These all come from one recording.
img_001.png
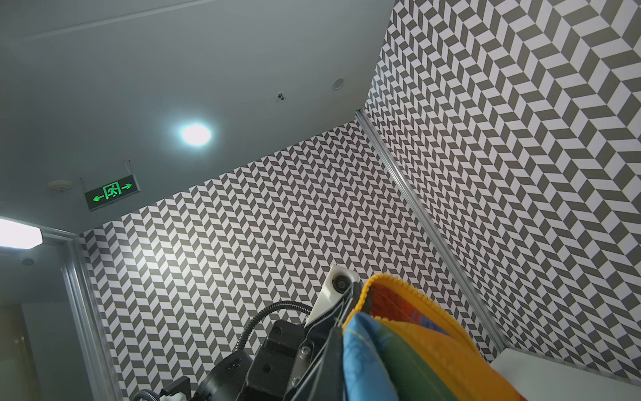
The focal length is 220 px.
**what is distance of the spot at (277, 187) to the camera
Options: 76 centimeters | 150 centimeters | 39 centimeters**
76 centimeters

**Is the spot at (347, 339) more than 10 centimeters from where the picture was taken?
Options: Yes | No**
No

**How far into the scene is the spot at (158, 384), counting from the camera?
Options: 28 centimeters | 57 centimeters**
57 centimeters

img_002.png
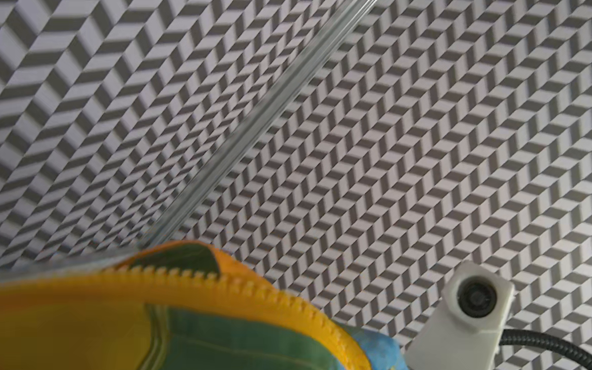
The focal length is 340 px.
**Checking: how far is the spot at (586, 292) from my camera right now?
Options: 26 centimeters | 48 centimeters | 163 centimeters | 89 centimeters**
48 centimeters

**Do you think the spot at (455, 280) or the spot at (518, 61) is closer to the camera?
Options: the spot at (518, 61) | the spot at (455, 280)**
the spot at (455, 280)

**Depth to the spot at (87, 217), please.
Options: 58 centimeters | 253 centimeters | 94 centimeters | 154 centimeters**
58 centimeters

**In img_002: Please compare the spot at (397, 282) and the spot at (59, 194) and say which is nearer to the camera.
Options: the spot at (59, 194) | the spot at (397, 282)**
the spot at (59, 194)

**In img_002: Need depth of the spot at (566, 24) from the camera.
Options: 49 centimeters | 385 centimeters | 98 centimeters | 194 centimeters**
49 centimeters

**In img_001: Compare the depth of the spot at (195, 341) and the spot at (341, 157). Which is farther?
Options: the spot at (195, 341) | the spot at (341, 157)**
the spot at (341, 157)

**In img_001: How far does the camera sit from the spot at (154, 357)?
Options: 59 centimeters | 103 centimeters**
59 centimeters

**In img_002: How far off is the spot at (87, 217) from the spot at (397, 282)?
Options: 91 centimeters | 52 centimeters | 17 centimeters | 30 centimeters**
52 centimeters

